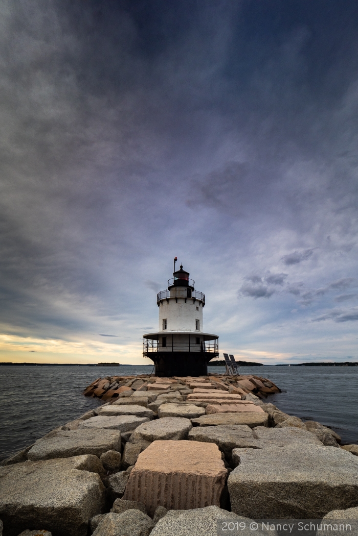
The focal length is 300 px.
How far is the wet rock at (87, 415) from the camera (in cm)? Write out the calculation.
Edge pixels: (79, 419), (93, 410)
Actual size ≈ 36.5 cm
Size in the image = √((93 - 79)² + (419 - 410)²) = 17 px
Depth = focal length × actual size / size in the image = 300 × 36.5 / 17 = 644.1 cm
